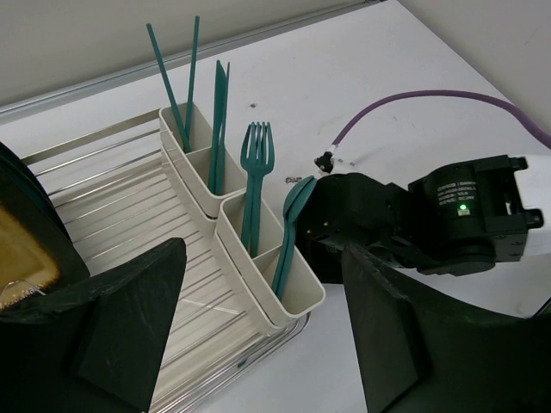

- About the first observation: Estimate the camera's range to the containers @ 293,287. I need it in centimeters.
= 33
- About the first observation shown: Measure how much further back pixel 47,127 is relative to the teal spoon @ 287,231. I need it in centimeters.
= 23
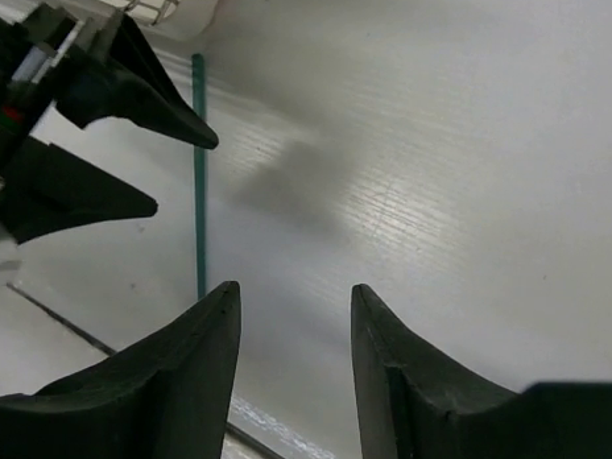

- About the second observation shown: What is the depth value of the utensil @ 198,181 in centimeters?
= 35
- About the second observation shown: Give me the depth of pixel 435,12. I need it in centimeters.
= 31
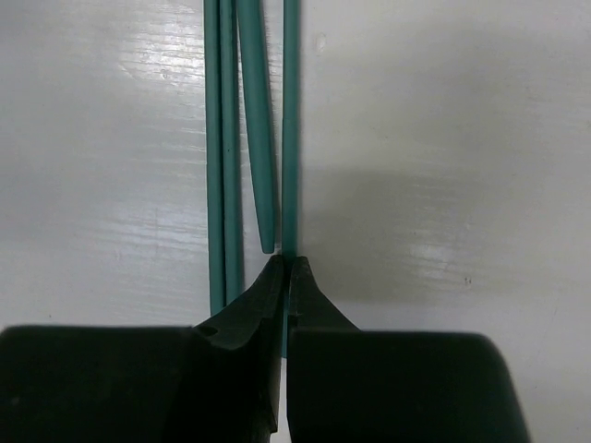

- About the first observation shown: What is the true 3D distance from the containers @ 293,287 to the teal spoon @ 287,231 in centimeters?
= 7
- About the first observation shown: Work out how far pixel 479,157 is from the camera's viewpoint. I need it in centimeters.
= 65
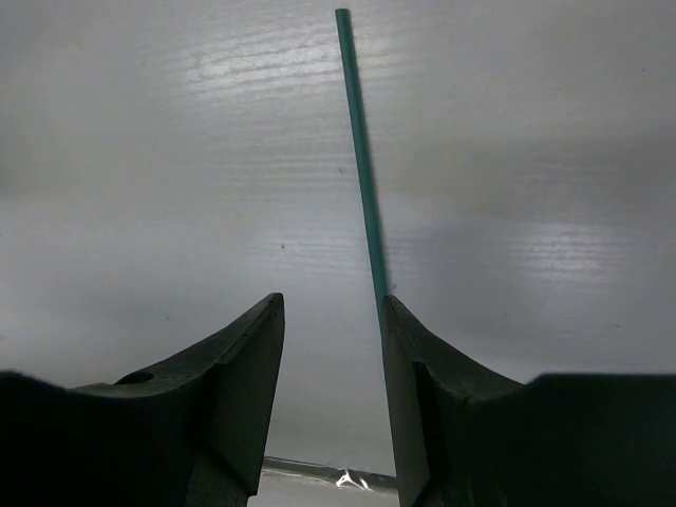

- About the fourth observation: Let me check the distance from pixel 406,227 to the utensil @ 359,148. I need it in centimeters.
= 4
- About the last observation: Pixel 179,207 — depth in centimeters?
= 22
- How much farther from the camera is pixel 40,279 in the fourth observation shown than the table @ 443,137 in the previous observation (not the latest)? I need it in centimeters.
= 14
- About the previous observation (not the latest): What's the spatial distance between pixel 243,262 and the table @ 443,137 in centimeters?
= 9
